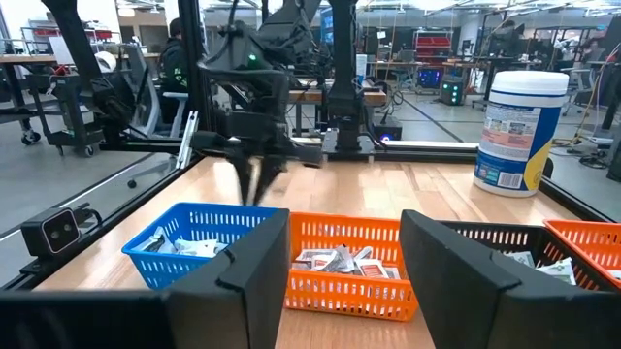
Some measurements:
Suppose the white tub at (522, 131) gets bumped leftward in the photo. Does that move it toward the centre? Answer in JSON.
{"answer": "yes"}
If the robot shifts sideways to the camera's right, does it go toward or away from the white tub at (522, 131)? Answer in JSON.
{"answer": "toward"}
